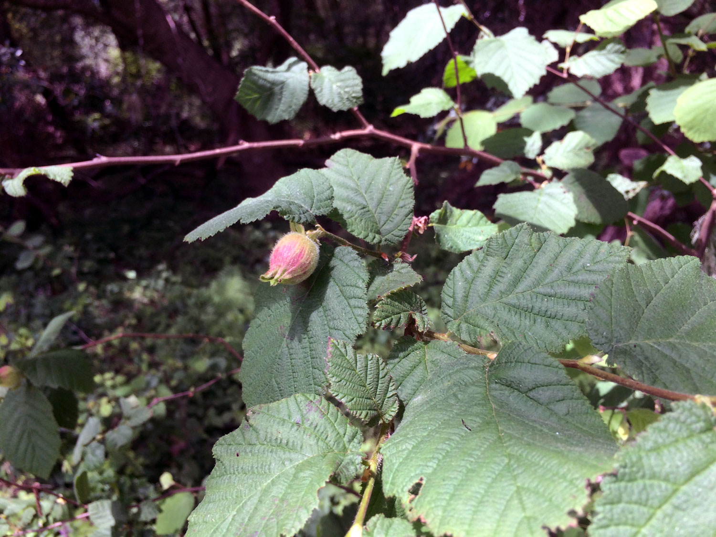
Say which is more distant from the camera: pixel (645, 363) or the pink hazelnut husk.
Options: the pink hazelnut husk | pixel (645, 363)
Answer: the pink hazelnut husk
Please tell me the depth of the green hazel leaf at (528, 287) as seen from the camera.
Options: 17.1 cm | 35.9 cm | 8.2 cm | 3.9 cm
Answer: 17.1 cm
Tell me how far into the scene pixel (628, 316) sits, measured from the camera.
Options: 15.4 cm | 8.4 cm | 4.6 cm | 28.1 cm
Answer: 15.4 cm
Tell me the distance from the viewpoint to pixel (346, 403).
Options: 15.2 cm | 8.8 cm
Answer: 15.2 cm
